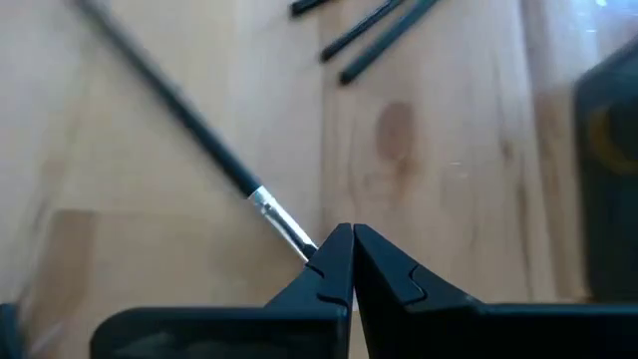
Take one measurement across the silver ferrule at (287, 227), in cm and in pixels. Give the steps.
Real size ~ 2.6 cm
Edges: (255, 192), (307, 249)
Size in pixels = sqrt((307 - 255)**2 + (249 - 192)**2) = 77 px
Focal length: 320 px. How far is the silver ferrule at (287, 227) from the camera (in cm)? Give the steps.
Depth = focal length * real size / size in pixels = 320 * 2.6 / 77 = 10.8 cm
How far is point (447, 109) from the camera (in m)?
0.13
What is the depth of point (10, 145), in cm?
9.8
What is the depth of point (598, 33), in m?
0.16
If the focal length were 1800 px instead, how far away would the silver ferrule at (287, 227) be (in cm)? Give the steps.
Depth = focal length * real size / size in pixels = 1800 * 2.6 / 77 = 60.8 cm
